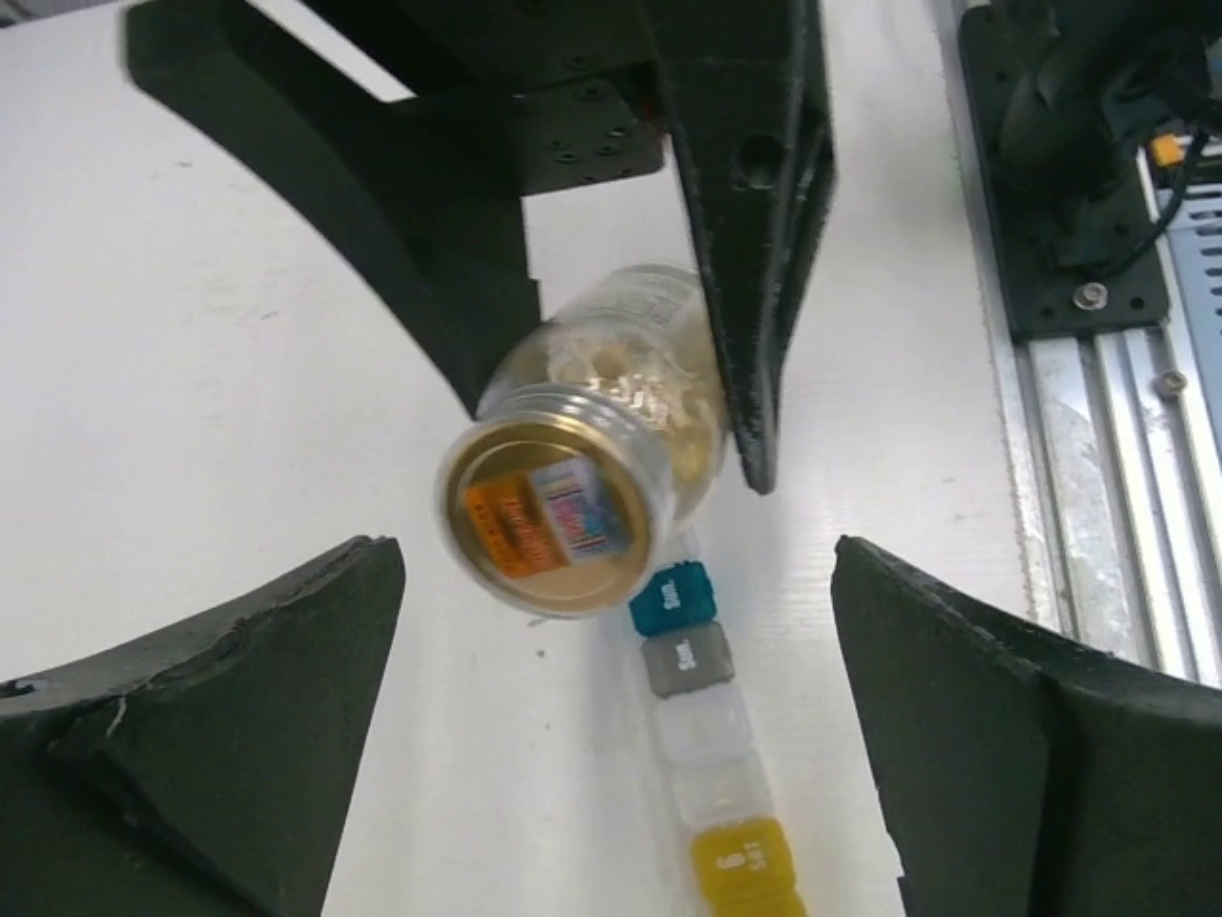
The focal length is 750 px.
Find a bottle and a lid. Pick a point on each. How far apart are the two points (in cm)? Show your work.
Bottle: pixel (592, 453), depth ≈ 11.7 cm
Lid: pixel (554, 497), depth ≈ 12.1 cm
Gap across the image ≈ 0.9 cm
Depth gap = 12.1 - 11.7 = 0.4 cm
Distance = sqrt(gap across the image^2 + depth gap^2) = sqrt(0.9^2 + 0.4^2) = 1.0 cm
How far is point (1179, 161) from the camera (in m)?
0.371
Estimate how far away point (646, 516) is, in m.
0.119
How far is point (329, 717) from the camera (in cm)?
11.6
